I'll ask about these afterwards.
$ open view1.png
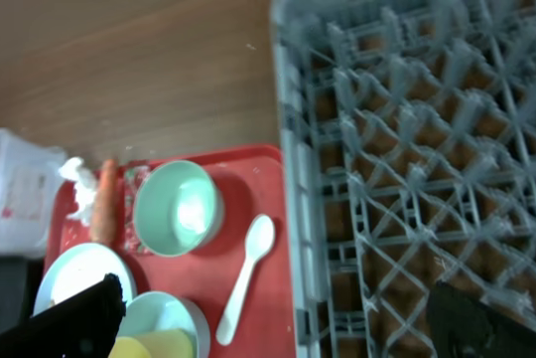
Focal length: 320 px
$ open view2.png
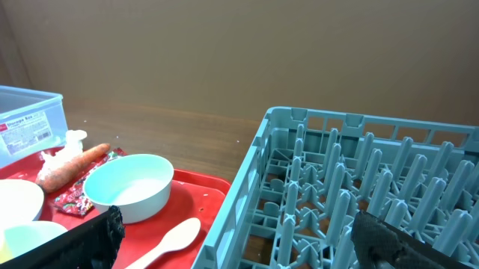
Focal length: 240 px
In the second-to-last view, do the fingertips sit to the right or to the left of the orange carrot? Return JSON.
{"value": "right"}
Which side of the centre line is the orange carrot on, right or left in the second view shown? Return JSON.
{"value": "left"}
